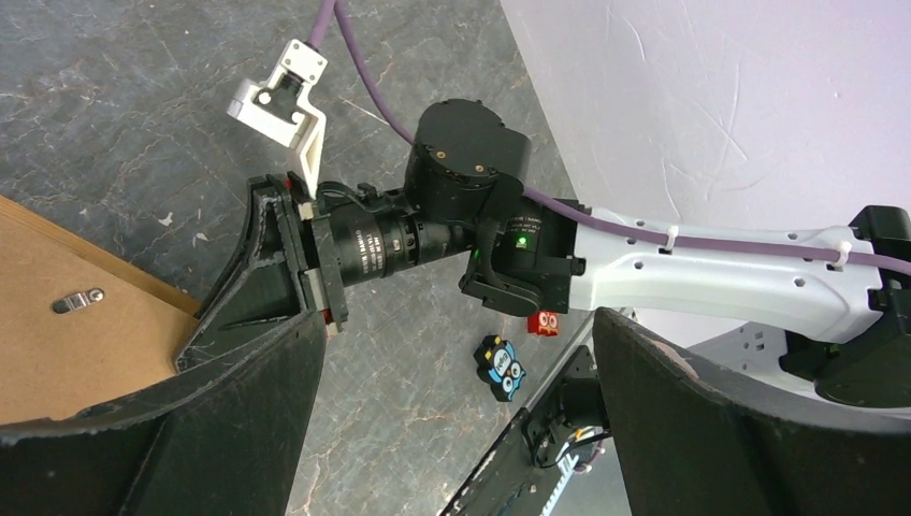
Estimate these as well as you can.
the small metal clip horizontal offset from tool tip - left: 22.2 cm
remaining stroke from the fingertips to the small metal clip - 6.9 cm
